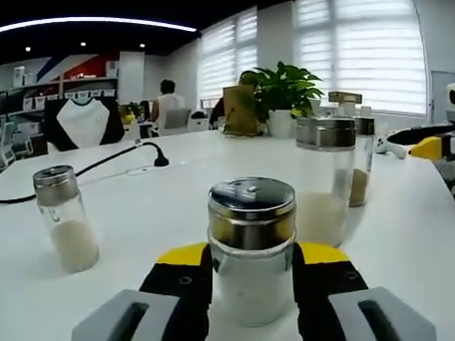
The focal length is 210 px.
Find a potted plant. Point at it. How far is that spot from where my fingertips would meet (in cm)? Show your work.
Where the fingertips would meet: pixel (250, 232), depth: about 12.4 cm
Potted plant: pixel (283, 92), depth: about 90.6 cm
Forward = object depth - fingertip depth = 90.6 - 12.4 = 78.2 cm
Right of the fingertips: about 13.4 cm
Down from the fingertips: about -31.7 cm
Total distance = sqrt(forward^2 + right^2 + down^2) = sqrt(78.2^2 + 13.4^2 + (-31.7)^2) = 85.4 cm
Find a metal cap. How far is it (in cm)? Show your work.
Position in the image: (317, 134)
Edge pixels: (326, 118), (326, 150)
Apparent size = 150 - 118 = 32 px
Physical size: about 2.5 cm
Distance = focal length * physical size / apparent size = 210 * 2.5 / 32 = 16.4 cm
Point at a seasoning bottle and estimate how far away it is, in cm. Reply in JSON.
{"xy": [250, 209], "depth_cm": 8.4}
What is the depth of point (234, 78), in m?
3.46
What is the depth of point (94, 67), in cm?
346.7
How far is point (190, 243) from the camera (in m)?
0.19
